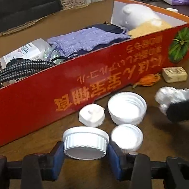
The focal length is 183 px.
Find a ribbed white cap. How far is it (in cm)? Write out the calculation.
Position in the image: (86, 143)
Opposite edges: (63, 143), (108, 143)
Size in the image = 108 - 63 = 45 px
Actual size ≈ 3.5 cm
Distance = focal length · actual size / size in the image = 183 · 3.5 / 45 = 14.2 cm
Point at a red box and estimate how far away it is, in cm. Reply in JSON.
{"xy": [93, 87], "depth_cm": 20.2}
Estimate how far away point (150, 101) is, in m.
0.213
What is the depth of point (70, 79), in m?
0.180
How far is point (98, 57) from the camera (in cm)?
18.0
